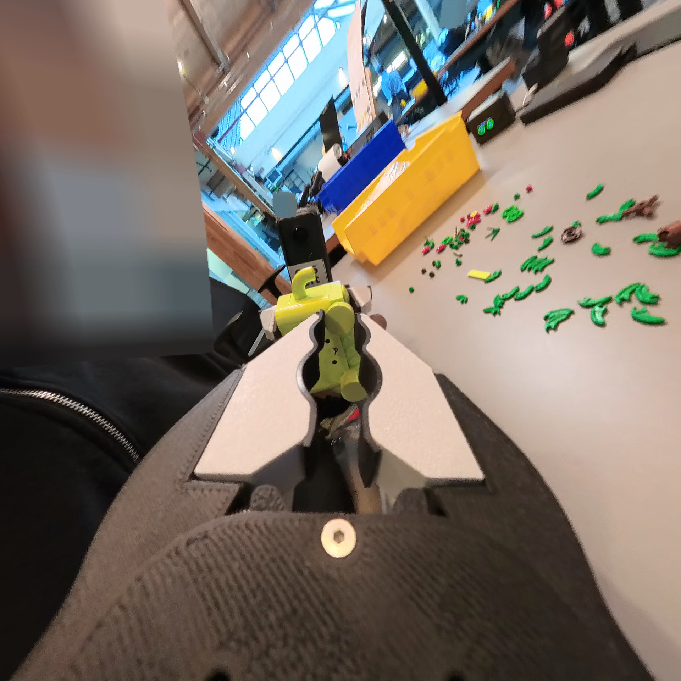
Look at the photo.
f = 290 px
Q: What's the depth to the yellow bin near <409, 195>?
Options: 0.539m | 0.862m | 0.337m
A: 0.539m
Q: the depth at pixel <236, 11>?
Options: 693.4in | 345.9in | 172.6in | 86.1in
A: 172.6in
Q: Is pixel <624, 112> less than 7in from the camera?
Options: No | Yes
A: No
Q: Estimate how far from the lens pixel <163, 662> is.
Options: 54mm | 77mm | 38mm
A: 38mm
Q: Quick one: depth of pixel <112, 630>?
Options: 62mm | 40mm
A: 40mm
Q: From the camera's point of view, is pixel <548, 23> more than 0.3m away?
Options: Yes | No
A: Yes
